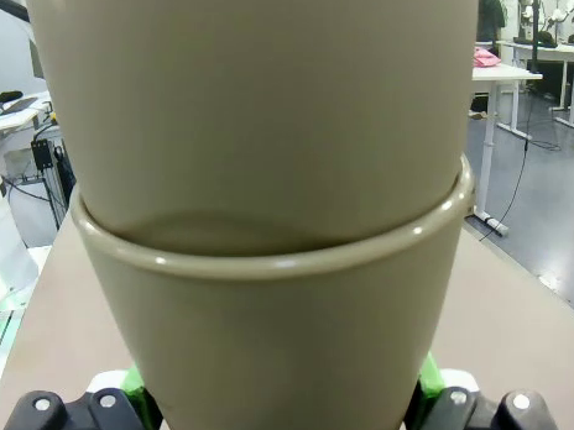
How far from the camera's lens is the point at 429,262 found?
76mm

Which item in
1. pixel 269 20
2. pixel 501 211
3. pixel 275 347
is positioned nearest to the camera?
pixel 269 20

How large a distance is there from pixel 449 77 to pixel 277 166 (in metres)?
0.03

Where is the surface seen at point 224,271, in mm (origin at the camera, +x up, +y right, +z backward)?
(-8, -9, -66)

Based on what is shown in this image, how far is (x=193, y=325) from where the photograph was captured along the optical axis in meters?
0.07

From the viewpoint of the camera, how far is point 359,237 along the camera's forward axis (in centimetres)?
6.8

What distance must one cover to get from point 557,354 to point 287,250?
43.1 centimetres

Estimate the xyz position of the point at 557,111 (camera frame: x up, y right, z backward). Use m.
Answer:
(1.093, 2.972, -4.218)

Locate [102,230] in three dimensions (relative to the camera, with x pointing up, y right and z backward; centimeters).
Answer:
(-0.3, -3.2, -7.4)

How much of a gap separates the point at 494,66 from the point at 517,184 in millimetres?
1089

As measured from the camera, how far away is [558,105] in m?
4.26

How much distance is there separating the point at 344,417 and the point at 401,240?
1.71 inches

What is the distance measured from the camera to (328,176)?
6.2 cm

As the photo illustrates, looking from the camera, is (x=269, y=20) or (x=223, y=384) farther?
(x=223, y=384)

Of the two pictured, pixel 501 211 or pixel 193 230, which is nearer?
pixel 193 230

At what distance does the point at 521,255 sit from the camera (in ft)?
6.71

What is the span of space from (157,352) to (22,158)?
2664 mm

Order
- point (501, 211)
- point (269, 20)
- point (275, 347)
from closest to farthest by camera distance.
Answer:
1. point (269, 20)
2. point (275, 347)
3. point (501, 211)

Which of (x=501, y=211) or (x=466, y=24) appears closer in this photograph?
(x=466, y=24)

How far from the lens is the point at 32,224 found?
88.82 inches

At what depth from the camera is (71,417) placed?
88 millimetres

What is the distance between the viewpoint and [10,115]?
89.46 inches

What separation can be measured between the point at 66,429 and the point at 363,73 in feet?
0.30
